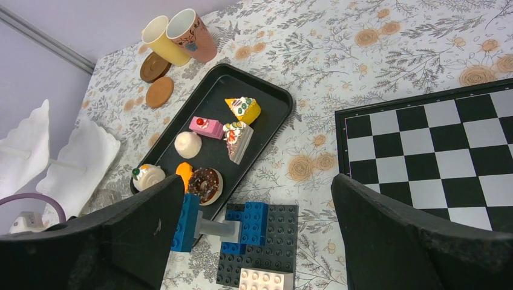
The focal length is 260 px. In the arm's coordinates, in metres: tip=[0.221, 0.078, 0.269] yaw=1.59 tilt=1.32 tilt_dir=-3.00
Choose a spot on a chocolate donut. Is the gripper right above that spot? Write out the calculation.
Chocolate donut: at (205, 181)
Going straight down, the gripper lands at: (342, 228)
Offset right in the image ≈ -0.226 m
Offset up in the image ≈ 0.093 m
Image right, in the arm's axes = (cos(yaw), sin(yaw)) = (cos(1.59), sin(1.59)) = (-0.019, 1.000)
Image up, in the arm's axes = (-sin(yaw), cos(yaw)) = (-1.000, -0.019)
Move = offset right × image right + offset up × image up = -0.226 × (-0.019, 1.000) + 0.093 × (-1.000, -0.019) = (-0.089, -0.228) m
Target = tip + move = (0.221, 0.078) + (-0.089, -0.228) = (0.132, -0.150) m
Distance to move = √((-0.089)² + (-0.228)²) = 0.245 m
Lined up (within 0.02 m)? 0.245 ≥ 0.02, so no
